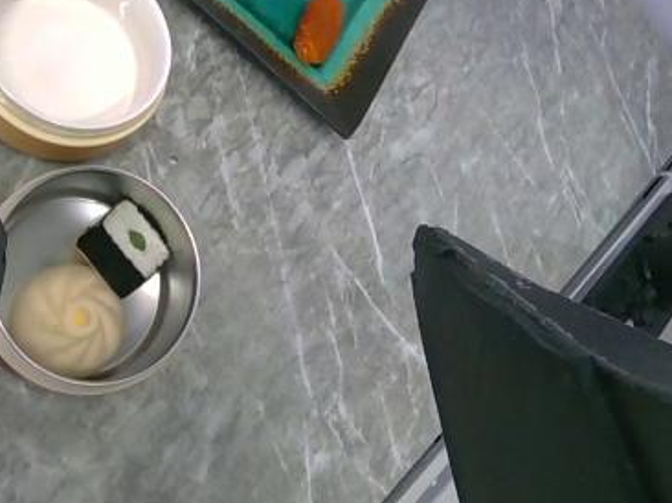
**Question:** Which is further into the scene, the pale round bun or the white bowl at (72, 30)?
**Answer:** The white bowl.

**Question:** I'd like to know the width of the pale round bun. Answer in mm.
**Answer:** 56mm.

